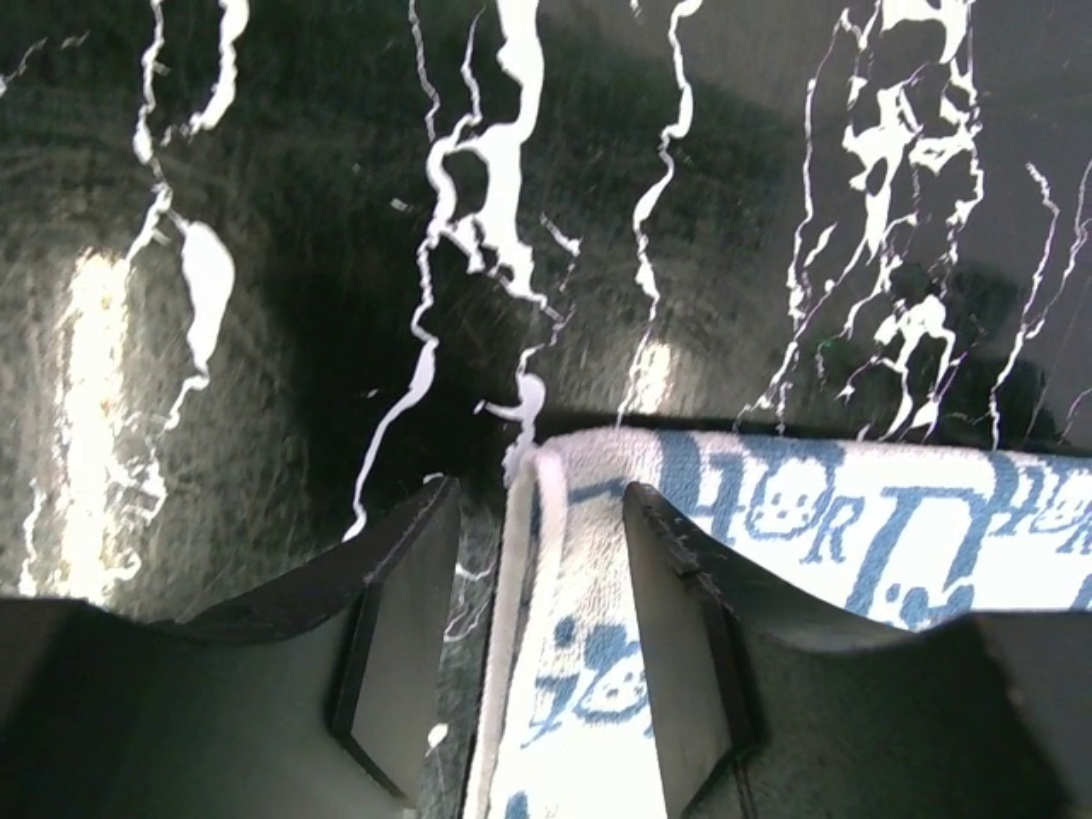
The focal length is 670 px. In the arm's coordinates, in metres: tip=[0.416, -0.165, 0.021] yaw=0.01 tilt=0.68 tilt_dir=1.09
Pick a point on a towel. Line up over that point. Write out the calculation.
Towel: pixel (908, 536)
Spot straight below the gripper: (540, 501)
Gap right in the picture ≈ 0.115 m
Gap up in the picture ≈ -0.026 m
Picture right, in the arm's axes = (cos(yaw), sin(yaw)) = (cos(0.01), sin(0.01)) = (1.000, 0.010)
Picture up, in the arm's axes = (-sin(yaw), cos(yaw)) = (-0.010, 1.000)
Move = gap right × picture right + gap up × picture up = 0.115 × (1.000, 0.010) + (-0.026) × (-0.010, 1.000) = (0.115, -0.025) m
New position = tip + move = (0.416, -0.165) + (0.115, -0.025) = (0.531, -0.190) m
Length of the move = √(0.115² + (-0.025)²) = 0.118 m
Already lined up (within 0.02 m)? 0.118 ≥ 0.02, so no
